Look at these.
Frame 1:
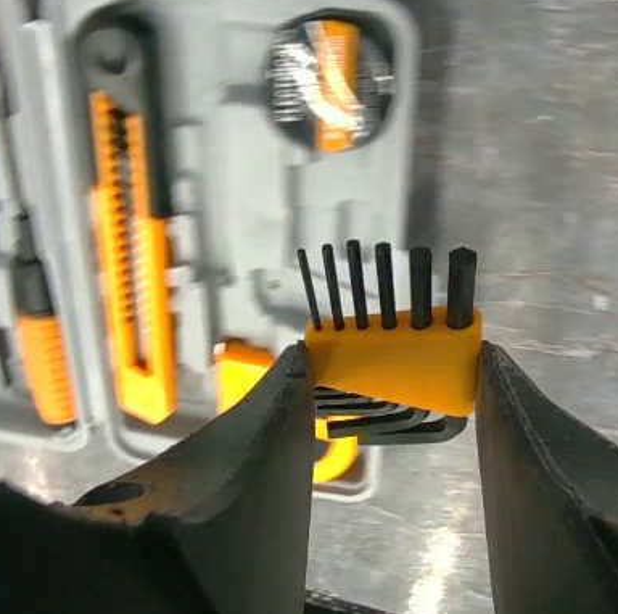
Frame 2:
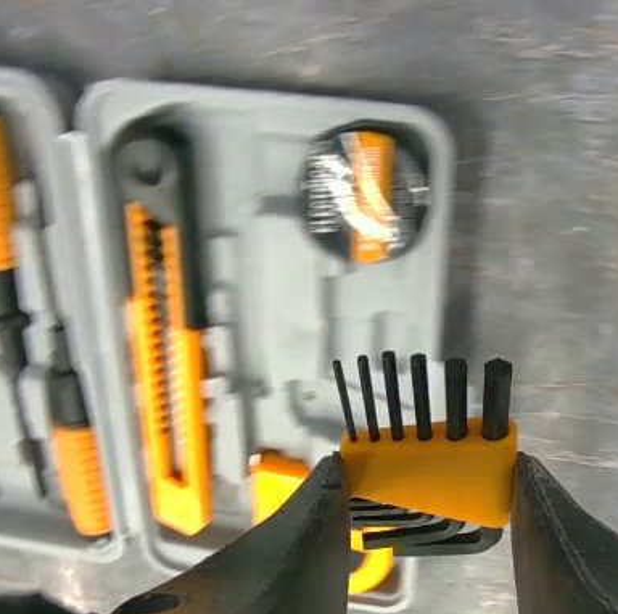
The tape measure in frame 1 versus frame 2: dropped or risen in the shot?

risen

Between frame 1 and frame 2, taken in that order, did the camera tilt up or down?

up

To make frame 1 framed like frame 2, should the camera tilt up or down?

up

